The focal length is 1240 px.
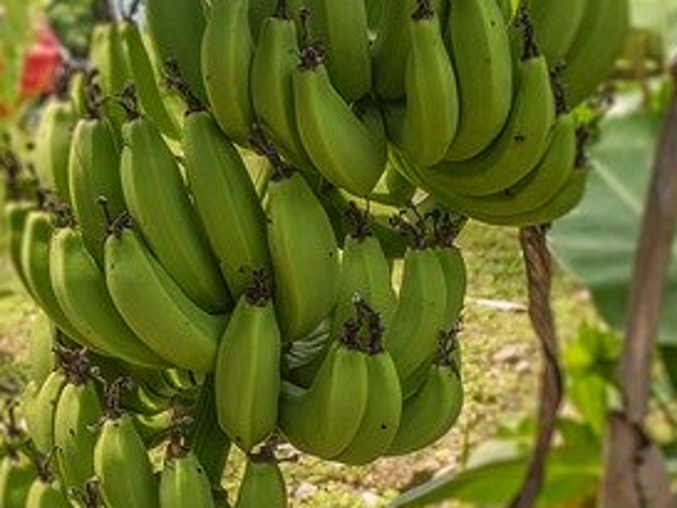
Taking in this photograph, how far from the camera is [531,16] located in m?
0.52

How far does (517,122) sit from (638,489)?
642 mm

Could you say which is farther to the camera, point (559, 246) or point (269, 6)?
point (559, 246)

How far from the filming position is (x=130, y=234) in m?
0.43

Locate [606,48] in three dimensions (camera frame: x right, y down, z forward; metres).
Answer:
(0.12, -0.09, 0.57)

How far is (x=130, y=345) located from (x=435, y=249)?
0.12m

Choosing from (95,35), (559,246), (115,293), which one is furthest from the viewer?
(559,246)

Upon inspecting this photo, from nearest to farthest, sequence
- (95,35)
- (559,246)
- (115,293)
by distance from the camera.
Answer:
(115,293), (95,35), (559,246)

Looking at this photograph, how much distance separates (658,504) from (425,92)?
695 millimetres

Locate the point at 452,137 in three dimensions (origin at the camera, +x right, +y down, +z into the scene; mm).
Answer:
(41, -42, 451)

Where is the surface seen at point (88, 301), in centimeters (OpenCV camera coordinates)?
(-9, 2, 43)

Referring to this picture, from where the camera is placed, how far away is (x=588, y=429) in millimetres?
1679

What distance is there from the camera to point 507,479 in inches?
54.1

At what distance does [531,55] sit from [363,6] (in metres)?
0.07

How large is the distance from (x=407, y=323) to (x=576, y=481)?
1.07m

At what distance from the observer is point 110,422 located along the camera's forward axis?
1.41 ft

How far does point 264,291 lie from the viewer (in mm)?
426

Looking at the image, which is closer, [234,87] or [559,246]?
[234,87]

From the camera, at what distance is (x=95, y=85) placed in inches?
18.7

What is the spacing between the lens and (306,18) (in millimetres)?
436

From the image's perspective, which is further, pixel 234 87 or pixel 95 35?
pixel 95 35

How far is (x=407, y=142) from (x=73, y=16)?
3.81 metres

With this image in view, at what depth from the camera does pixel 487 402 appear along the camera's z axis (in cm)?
57
